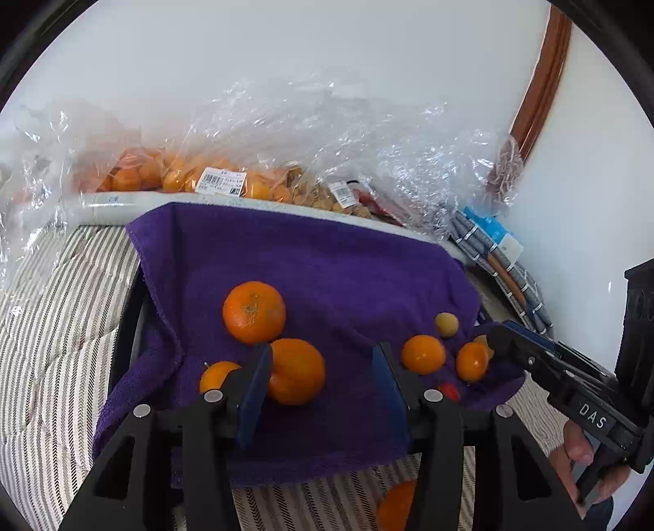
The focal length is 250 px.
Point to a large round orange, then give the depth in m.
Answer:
[296,371], 0.129 m

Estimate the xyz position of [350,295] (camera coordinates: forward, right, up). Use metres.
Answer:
(0.223, 0.024, -0.012)

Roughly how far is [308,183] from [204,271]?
0.592 ft

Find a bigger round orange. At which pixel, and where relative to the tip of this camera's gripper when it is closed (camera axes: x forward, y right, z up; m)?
(254, 311), offset (0.016, -0.041, 0.017)

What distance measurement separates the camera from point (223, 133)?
0.267 metres

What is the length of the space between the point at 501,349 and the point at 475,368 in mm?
56

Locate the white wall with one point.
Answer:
[328, 49]

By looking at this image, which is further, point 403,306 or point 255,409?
point 403,306

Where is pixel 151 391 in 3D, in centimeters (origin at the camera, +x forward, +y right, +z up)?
(9.9, -8.8, -5.6)

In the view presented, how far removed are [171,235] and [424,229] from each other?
0.302 metres

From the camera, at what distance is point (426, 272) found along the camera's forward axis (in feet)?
0.961

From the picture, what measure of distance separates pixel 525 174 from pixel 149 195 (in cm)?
78.0

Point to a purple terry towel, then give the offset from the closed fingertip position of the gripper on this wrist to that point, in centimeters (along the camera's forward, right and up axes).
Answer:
[328, 278], offset (10.0, 0.5, 3.8)

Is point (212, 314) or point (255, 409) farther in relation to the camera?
point (212, 314)

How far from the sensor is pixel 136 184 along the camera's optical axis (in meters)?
0.217

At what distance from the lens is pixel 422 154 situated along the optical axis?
306 millimetres

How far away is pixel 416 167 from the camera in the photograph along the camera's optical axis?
0.318m

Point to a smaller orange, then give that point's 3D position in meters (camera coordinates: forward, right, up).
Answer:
(216, 376), at (0.111, -0.053, -0.047)

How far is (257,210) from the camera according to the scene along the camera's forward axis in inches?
8.64

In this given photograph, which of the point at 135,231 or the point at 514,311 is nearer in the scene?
the point at 135,231

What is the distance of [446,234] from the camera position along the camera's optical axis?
31.7 cm

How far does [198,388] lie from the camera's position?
0.412 ft
